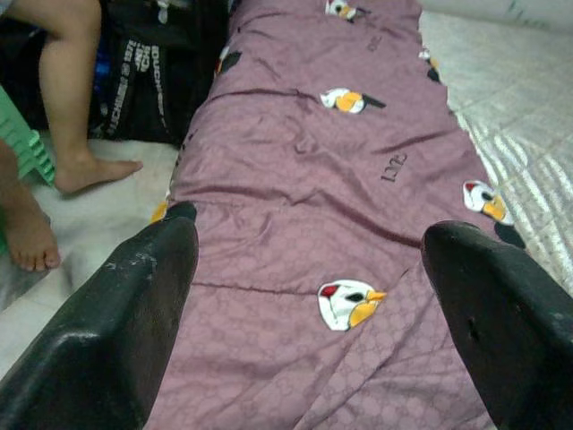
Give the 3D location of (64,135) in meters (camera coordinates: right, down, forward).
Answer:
(-0.550, -0.189, 0.887)

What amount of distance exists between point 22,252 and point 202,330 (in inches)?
28.57

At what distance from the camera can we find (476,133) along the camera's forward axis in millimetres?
732

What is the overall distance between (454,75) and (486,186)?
457 mm

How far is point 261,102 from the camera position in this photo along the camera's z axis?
2.209 feet

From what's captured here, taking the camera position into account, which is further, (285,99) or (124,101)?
(124,101)

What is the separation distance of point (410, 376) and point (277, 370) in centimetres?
11.9

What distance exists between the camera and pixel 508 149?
71.0cm

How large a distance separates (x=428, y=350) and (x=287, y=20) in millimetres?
866

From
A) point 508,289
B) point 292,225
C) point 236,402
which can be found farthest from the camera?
point 292,225

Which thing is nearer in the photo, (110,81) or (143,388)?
(143,388)

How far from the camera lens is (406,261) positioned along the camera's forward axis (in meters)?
0.453

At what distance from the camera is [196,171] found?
535 millimetres

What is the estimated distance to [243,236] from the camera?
0.448 meters

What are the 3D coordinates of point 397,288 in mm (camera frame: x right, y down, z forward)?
(110, 77, 372)

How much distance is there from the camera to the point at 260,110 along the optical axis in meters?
0.655

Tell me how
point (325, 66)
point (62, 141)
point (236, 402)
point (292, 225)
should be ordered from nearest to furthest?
point (236, 402) → point (292, 225) → point (325, 66) → point (62, 141)

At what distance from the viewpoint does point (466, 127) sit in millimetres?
745

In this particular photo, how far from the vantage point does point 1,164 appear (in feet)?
2.211

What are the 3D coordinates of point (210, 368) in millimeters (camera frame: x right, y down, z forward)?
(-72, 143, 333)

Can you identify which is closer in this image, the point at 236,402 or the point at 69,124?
the point at 236,402

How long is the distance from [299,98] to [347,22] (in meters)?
0.438

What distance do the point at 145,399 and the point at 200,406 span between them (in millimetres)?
273
